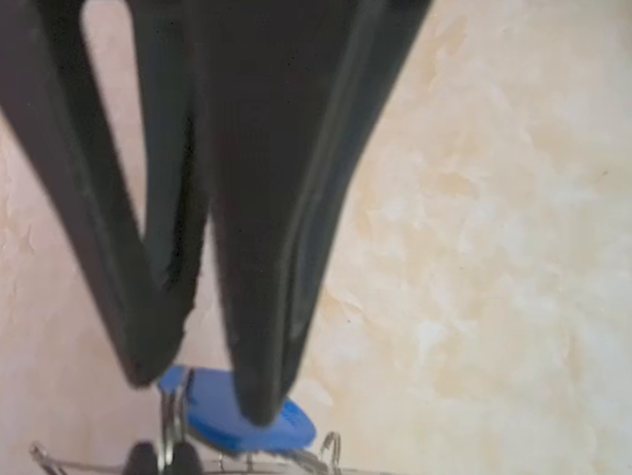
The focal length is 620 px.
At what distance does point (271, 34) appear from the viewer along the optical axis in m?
0.058

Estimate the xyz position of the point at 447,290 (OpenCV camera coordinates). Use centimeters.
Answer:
(6.5, 2.3, 36.8)

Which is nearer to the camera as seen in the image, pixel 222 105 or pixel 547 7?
pixel 222 105

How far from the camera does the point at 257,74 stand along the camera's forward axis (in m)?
0.061

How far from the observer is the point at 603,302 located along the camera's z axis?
0.347m

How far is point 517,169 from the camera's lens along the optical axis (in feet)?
1.246

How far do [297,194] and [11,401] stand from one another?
42.7cm

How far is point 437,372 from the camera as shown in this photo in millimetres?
356

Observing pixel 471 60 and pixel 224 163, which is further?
pixel 471 60

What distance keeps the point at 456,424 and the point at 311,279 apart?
26.9cm

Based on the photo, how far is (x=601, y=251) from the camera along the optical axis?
0.355 meters

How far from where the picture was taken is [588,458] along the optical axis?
328 millimetres

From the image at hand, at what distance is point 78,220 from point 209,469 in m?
0.313

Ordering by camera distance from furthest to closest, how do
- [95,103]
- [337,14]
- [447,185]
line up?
1. [447,185]
2. [95,103]
3. [337,14]

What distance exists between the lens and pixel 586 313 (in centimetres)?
34.7

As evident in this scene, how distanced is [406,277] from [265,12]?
0.325 meters

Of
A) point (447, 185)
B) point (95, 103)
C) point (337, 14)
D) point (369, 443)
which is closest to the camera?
point (337, 14)

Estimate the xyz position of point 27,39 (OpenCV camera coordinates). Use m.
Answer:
(-0.034, -0.022, 0.066)

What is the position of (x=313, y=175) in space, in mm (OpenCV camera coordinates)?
(-1, -7, 69)

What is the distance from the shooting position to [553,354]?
34.5 cm

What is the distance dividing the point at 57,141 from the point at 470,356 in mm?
305

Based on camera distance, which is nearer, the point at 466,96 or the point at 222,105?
the point at 222,105

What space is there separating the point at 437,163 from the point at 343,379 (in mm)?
130
